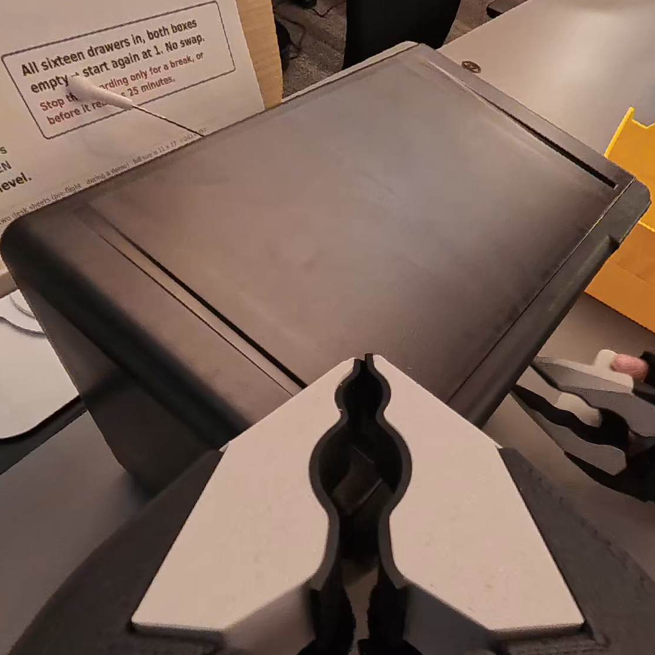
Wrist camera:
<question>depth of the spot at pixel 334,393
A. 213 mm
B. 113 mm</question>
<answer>B. 113 mm</answer>
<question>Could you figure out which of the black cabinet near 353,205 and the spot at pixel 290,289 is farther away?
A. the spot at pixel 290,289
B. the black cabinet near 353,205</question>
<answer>B. the black cabinet near 353,205</answer>
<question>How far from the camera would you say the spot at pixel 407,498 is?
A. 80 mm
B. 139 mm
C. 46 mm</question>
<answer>A. 80 mm</answer>
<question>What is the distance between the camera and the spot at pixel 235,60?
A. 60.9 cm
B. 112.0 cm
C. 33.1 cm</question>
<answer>C. 33.1 cm</answer>
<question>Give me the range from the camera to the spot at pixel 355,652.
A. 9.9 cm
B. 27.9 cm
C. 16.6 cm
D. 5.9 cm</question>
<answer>B. 27.9 cm</answer>
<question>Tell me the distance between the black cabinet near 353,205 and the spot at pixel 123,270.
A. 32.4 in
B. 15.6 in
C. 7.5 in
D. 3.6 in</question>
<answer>D. 3.6 in</answer>
